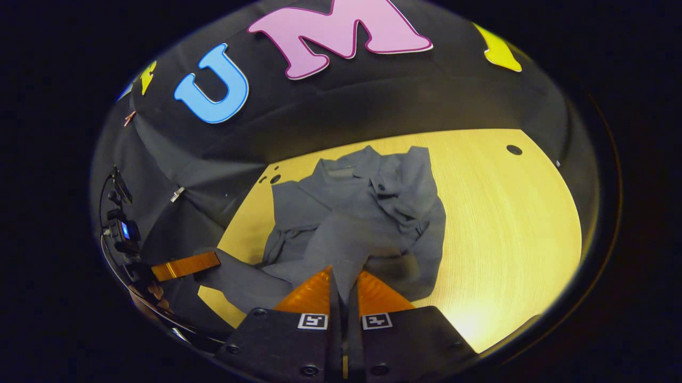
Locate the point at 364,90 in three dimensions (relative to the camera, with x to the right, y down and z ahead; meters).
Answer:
(0.058, -0.306, 0.353)

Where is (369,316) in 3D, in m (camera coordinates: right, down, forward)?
(0.014, 0.067, 0.064)

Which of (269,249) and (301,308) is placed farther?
(269,249)

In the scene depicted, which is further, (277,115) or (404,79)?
(277,115)

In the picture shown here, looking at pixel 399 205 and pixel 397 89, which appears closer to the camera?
pixel 399 205

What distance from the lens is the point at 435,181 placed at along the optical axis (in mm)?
360

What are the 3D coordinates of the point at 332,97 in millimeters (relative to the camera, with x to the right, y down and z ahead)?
(-25, -299, 382)

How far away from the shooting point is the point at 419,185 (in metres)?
0.32

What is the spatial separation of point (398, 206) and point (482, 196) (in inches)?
8.36

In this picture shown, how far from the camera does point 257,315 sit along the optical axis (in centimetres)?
6.0

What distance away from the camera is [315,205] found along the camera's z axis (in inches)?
16.12

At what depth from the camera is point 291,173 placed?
0.63 m

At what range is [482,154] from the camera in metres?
0.34

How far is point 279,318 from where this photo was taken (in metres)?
0.06

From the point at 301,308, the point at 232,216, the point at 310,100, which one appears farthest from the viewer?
the point at 232,216

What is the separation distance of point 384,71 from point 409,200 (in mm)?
343

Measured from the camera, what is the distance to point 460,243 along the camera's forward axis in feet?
0.79

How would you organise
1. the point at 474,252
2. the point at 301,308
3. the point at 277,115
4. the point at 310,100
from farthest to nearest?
the point at 277,115 > the point at 310,100 > the point at 474,252 > the point at 301,308

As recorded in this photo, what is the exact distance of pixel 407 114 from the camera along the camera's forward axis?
41.5 cm

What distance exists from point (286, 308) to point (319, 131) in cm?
54.7

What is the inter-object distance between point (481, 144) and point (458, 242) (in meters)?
0.37

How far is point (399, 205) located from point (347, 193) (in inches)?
6.53

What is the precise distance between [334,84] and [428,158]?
0.31 metres
